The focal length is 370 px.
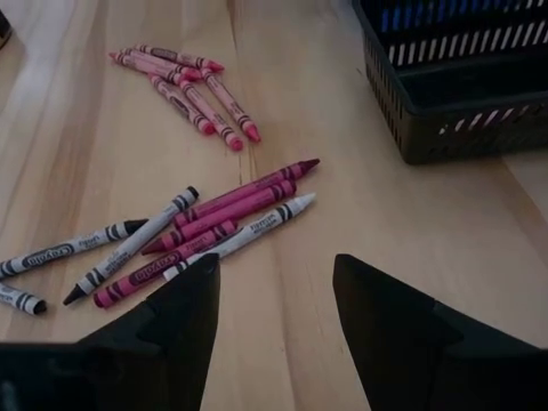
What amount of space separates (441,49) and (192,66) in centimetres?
18.2

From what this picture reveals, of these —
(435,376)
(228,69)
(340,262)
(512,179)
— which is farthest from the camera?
(228,69)

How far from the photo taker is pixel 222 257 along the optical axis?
19.0 cm

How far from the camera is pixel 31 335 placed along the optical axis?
0.174 meters

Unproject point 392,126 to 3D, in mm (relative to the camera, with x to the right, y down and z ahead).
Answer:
(70, -47, 225)

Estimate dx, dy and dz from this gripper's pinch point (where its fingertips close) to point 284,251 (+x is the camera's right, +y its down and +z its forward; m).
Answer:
(0.003, 0.004, 0.083)

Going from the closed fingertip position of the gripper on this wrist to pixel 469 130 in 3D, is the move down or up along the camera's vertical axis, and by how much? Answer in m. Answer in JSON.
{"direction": "up", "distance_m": 0.057}

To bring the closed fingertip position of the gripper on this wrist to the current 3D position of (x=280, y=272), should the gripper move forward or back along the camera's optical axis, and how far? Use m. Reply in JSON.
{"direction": "forward", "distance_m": 0.076}

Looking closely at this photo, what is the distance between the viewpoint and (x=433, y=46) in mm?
256

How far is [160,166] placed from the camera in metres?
0.236

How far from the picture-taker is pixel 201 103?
0.849 ft

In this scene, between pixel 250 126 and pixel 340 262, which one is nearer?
pixel 340 262

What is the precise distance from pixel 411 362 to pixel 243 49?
0.290m

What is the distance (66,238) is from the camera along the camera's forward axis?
0.681 ft

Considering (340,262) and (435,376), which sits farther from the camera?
(340,262)

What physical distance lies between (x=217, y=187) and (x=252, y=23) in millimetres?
187

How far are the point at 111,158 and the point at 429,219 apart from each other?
0.659 ft

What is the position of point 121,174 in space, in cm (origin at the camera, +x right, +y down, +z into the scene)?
(-10.0, -2.1, 23.5)

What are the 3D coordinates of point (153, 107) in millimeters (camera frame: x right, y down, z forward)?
(-91, -73, 272)

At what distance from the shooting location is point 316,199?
0.692 ft

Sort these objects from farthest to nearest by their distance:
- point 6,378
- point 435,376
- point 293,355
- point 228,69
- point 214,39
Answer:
point 214,39, point 228,69, point 293,355, point 435,376, point 6,378

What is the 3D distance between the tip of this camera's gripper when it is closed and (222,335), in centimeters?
7.6

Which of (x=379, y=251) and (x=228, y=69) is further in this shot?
(x=228, y=69)

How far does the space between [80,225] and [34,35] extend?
26.9cm

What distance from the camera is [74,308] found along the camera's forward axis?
0.594 ft

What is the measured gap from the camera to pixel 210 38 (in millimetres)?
322
